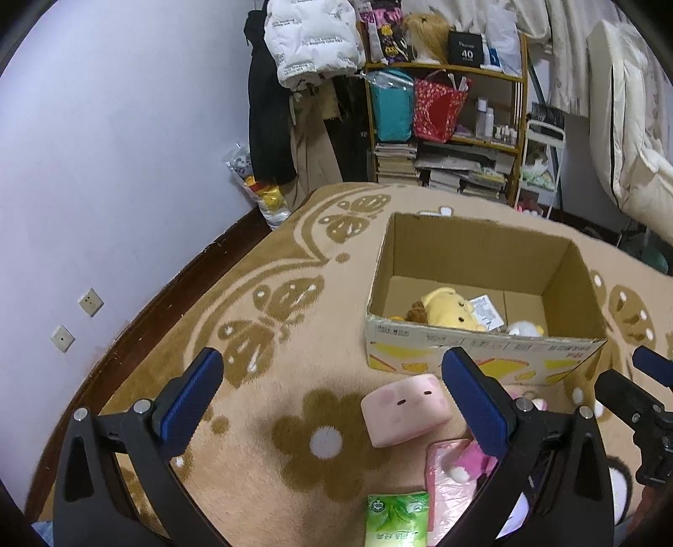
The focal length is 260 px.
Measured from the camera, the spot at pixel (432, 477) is 0.169 m away.
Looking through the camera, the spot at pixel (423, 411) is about 0.187 m away.
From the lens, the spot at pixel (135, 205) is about 0.783 m away.
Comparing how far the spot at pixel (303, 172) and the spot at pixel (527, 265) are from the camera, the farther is the spot at pixel (303, 172).
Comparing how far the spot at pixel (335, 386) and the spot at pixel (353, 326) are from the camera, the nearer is the spot at pixel (335, 386).
